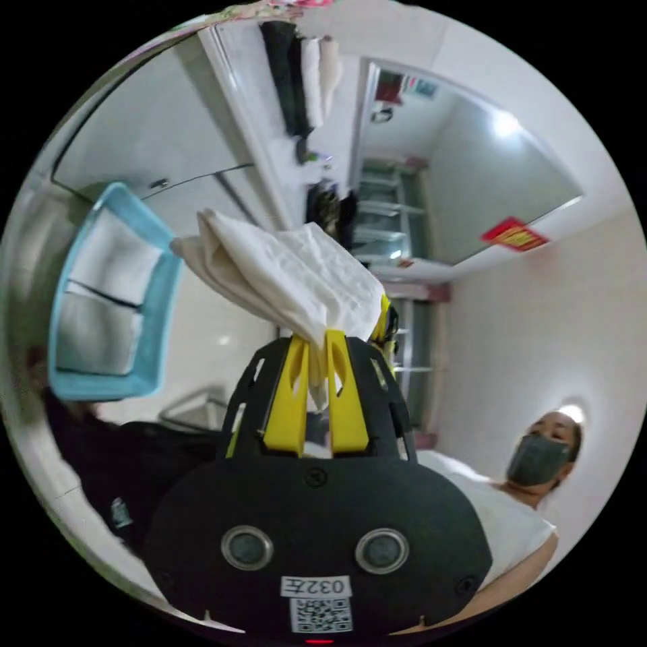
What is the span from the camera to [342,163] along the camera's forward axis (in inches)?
32.81

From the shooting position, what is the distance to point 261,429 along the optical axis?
0.064 m

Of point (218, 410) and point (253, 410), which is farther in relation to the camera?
point (218, 410)

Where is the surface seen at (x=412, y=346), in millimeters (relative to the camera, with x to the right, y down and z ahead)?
(1527, 277, 3143)

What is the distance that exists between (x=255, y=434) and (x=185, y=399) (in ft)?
4.263

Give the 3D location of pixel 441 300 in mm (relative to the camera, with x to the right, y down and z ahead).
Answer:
(1946, -489, 2818)

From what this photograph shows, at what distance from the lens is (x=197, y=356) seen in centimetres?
111.0

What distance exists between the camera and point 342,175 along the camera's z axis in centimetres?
93.1

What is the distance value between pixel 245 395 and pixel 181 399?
126.3 centimetres

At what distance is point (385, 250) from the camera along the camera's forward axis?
10.279ft

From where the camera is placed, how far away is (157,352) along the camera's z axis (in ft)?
1.678

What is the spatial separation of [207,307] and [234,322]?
0.379m

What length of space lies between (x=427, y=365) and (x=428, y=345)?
0.368m

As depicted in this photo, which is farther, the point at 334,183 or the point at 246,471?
the point at 334,183

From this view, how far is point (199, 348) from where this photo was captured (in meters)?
1.126

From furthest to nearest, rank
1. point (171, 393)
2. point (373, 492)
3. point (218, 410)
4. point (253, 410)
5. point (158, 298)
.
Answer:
point (218, 410)
point (171, 393)
point (158, 298)
point (253, 410)
point (373, 492)

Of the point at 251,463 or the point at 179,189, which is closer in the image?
the point at 251,463

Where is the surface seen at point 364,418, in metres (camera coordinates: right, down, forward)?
(0.015, 0.034, 0.069)

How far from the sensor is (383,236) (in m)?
3.118

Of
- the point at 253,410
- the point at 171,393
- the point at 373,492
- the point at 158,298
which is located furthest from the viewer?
the point at 171,393

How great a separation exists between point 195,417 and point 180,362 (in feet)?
1.294

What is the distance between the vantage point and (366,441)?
62 millimetres
